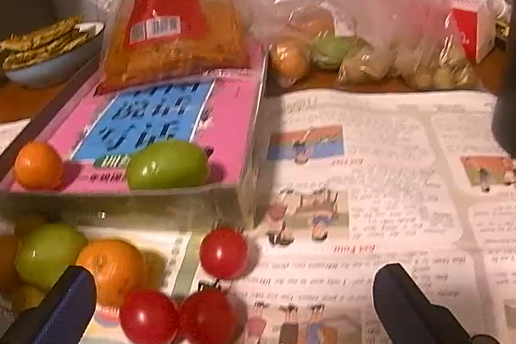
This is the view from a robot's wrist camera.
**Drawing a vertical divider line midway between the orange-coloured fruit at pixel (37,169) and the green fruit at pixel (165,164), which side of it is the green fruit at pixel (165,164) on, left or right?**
right

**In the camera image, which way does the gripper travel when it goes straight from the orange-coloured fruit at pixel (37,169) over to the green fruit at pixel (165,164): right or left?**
right

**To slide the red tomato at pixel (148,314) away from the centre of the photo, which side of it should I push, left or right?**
right

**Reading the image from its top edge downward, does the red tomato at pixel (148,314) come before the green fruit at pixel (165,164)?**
no

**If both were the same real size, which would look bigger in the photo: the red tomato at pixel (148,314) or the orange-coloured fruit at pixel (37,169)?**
the red tomato

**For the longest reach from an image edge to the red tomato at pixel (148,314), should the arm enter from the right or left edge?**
right

